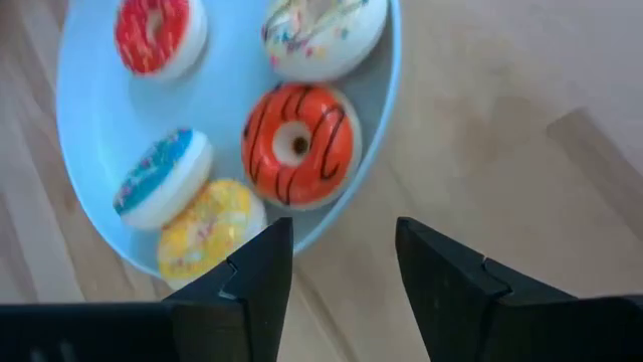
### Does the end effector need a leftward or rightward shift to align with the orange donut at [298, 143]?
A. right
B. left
B.

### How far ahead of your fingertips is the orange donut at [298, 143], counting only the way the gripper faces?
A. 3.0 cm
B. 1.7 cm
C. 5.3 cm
A.

